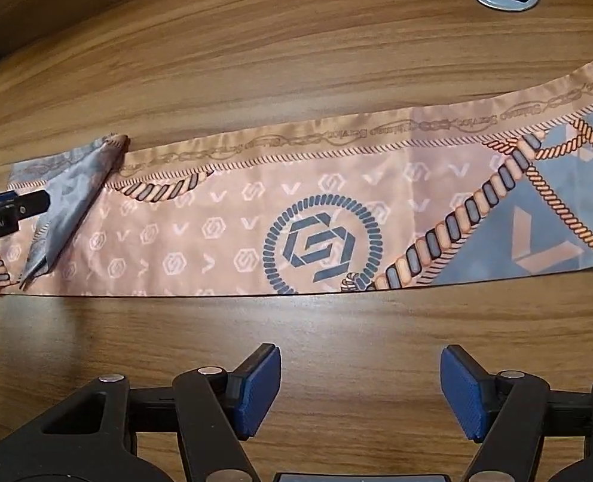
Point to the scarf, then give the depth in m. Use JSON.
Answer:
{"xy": [320, 211], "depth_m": 0.283}

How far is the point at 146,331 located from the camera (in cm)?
29.0

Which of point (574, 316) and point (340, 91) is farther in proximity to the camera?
point (340, 91)

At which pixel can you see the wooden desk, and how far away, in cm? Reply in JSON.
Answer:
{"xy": [308, 67], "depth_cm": 36.5}

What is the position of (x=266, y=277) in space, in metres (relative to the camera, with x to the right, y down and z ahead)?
(-0.018, 0.022, 0.275)

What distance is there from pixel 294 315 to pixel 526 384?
7.19 inches

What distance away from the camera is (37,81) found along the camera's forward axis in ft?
1.779

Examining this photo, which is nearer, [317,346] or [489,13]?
[317,346]

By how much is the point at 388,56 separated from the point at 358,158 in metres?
0.116

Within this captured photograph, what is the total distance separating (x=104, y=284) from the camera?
321 mm

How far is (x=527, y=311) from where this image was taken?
0.214 m

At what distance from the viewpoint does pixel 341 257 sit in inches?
10.38

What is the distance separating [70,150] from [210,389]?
423 mm

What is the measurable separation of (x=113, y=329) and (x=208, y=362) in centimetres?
8.5

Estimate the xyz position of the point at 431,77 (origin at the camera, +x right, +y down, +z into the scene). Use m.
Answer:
(0.102, -0.128, 0.322)

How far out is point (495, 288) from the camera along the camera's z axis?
0.225m

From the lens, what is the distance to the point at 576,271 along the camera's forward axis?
0.211 meters

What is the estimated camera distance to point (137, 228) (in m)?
0.334

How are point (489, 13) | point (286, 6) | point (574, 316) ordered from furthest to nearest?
point (286, 6), point (489, 13), point (574, 316)
